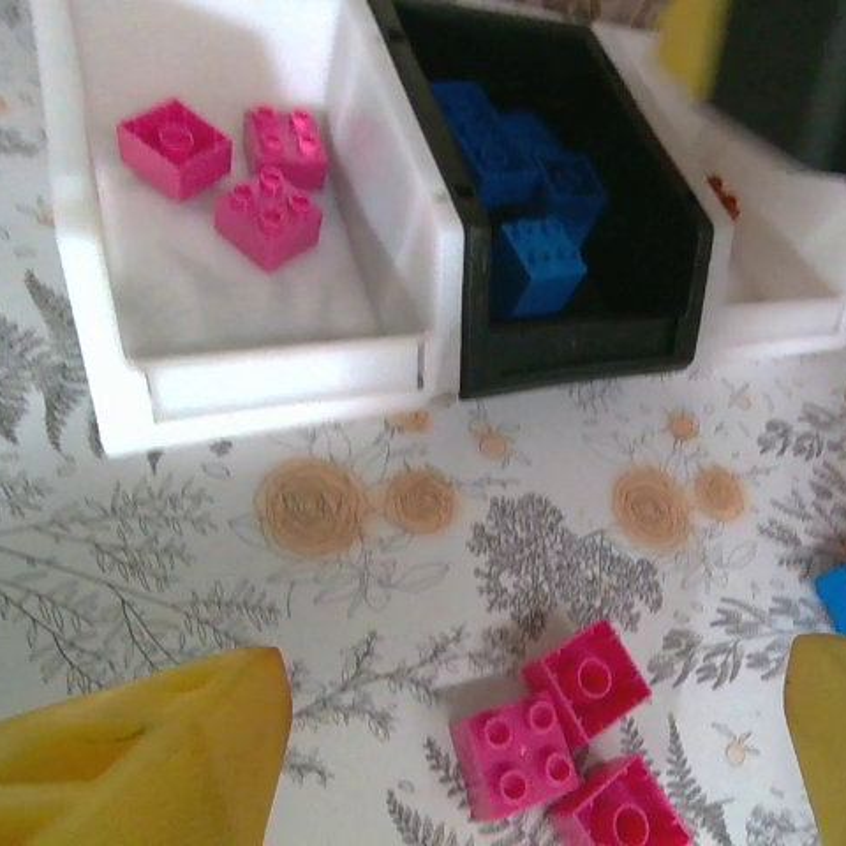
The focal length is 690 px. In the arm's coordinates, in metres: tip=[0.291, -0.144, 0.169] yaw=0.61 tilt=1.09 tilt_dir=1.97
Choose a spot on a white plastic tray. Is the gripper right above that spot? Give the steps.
White plastic tray: pixel (256, 378)
Spot straight below the gripper: (350, 794)
Offset right in the image ≈ -0.053 m
Offset up in the image ≈ 0.115 m
Image right, in the arm's axes = (cos(yaw), sin(yaw)) = (cos(0.61), sin(0.61)) = (0.820, 0.573)
Image up, in the arm's axes = (-sin(yaw), cos(yaw)) = (-0.573, 0.820)
Move = offset right × image right + offset up × image up = -0.053 × (0.820, 0.573) + 0.115 × (-0.573, 0.820) = (-0.109, 0.064) m
Goal = tip + move = (0.291, -0.144) + (-0.109, 0.064) = (0.182, -0.080) m
Distance to move = √((-0.109)² + 0.064²) = 0.126 m
Lined up (within 0.02 m)? 0.126 ≥ 0.02, so no
